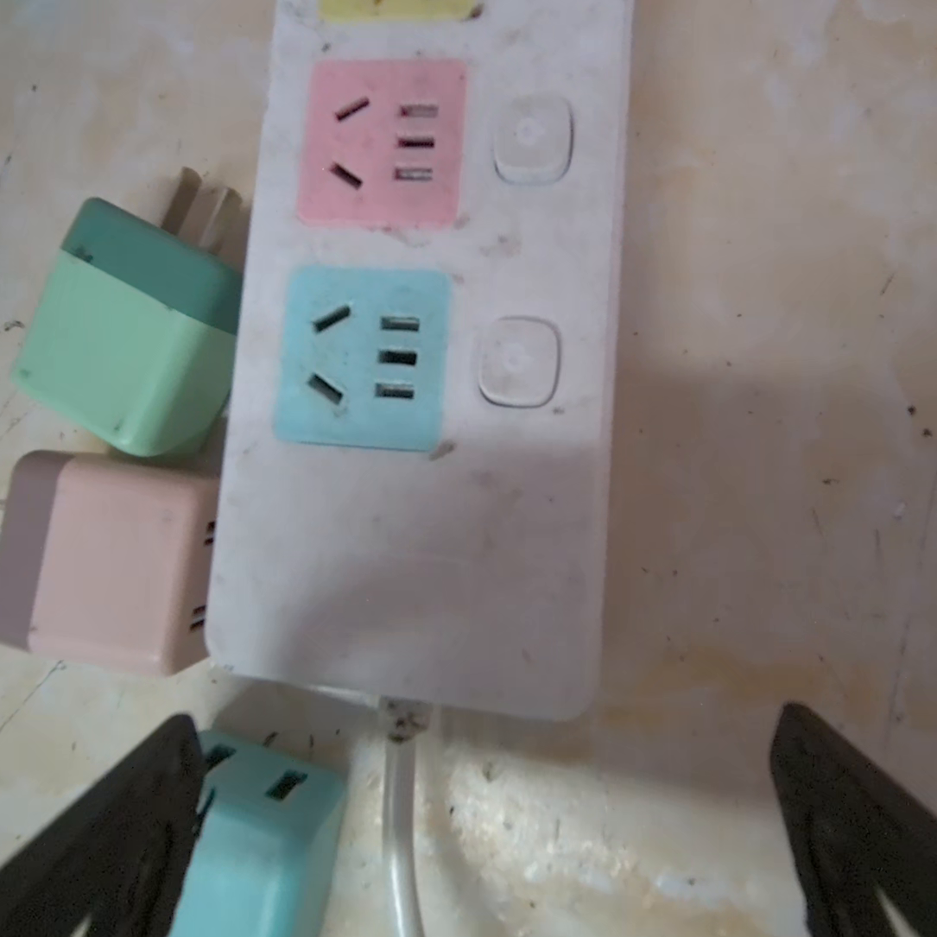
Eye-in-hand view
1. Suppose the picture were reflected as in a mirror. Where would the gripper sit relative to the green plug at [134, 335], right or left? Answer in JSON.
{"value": "left"}
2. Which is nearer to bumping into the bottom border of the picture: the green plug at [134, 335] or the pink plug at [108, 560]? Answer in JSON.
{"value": "the pink plug"}
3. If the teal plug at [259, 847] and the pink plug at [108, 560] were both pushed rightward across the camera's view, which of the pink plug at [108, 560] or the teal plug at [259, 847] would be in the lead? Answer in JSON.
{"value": "the teal plug"}
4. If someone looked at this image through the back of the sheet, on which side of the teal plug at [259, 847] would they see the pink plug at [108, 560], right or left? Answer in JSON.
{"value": "right"}
